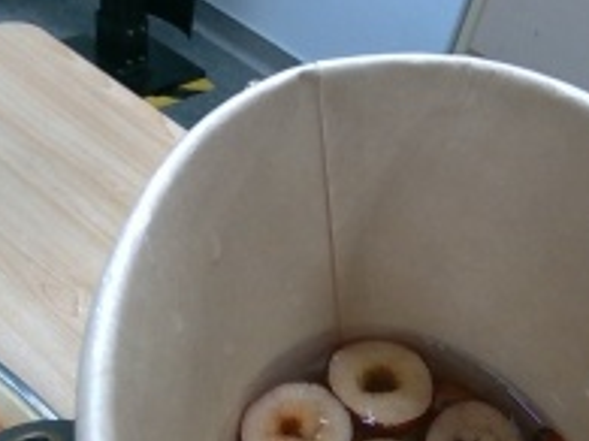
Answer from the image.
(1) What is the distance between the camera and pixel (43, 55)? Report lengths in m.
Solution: About 0.606 metres from the camera.
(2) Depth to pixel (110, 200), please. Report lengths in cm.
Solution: Looks like 48.3 centimetres.
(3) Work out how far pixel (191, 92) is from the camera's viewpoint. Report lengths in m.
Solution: Around 1.711 metres.
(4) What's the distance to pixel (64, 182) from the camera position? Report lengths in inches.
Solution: 19.3 inches.
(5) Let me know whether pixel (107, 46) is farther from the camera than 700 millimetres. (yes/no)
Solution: yes
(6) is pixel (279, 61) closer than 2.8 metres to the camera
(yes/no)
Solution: yes
